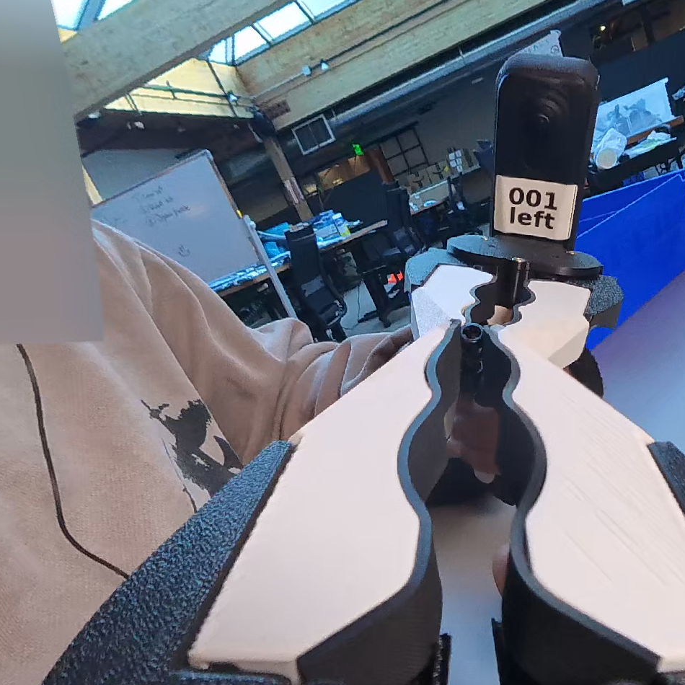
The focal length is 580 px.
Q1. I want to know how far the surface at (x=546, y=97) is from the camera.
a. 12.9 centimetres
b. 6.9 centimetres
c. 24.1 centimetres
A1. c. 24.1 centimetres

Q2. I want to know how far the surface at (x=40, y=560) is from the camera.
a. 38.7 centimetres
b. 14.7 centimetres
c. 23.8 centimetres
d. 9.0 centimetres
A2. c. 23.8 centimetres

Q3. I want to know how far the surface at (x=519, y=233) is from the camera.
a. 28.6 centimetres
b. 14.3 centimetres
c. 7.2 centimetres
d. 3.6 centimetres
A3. a. 28.6 centimetres

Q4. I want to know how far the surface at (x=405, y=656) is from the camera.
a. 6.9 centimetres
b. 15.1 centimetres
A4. a. 6.9 centimetres

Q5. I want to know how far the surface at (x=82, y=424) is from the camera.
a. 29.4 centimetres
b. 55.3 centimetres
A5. a. 29.4 centimetres

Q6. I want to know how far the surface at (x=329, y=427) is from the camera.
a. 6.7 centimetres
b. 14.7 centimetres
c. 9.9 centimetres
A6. c. 9.9 centimetres

